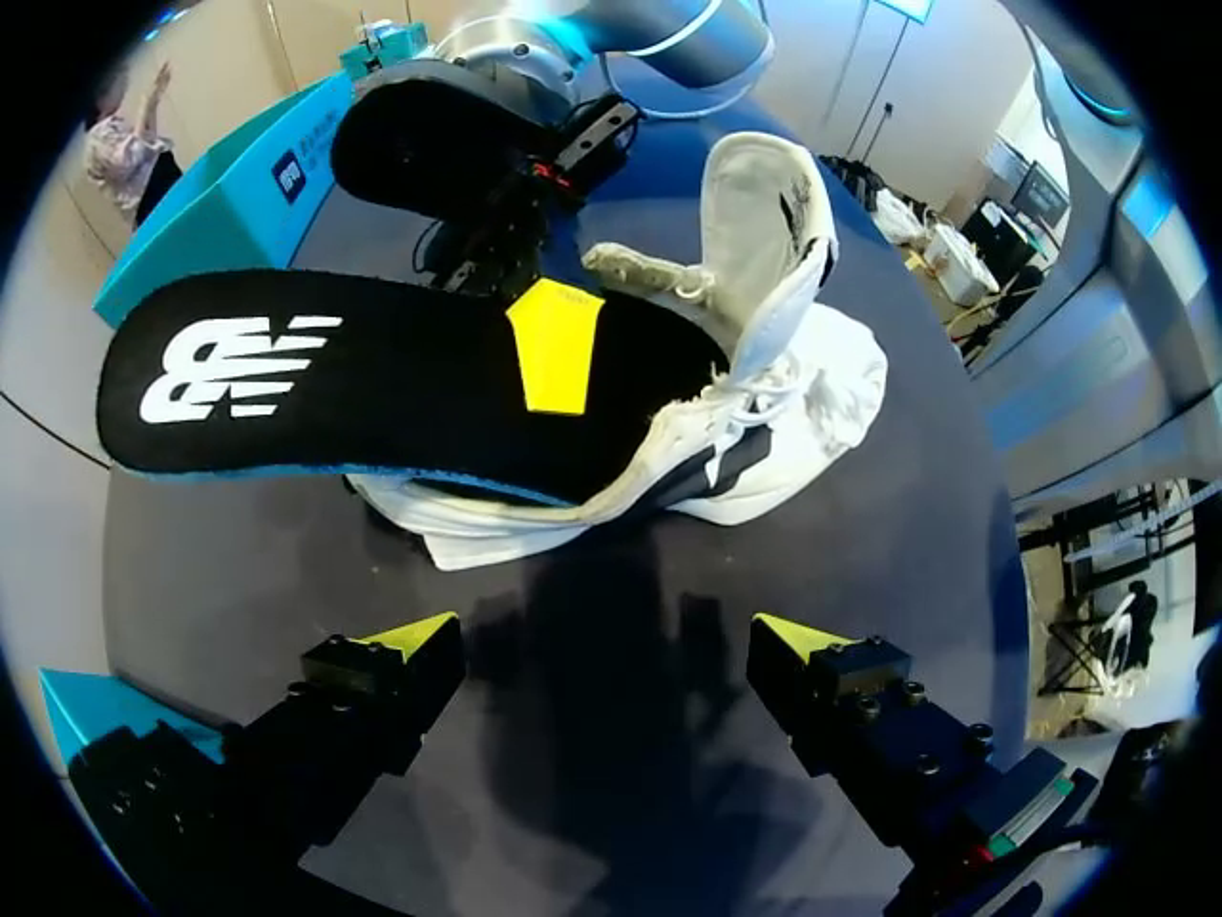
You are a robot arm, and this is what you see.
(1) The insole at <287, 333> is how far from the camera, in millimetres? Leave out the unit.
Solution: 71
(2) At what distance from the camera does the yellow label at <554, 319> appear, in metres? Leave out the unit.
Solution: 0.114
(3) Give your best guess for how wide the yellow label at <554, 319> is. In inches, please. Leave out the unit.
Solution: 0.9
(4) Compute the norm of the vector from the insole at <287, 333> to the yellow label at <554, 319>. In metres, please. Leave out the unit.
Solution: 0.076
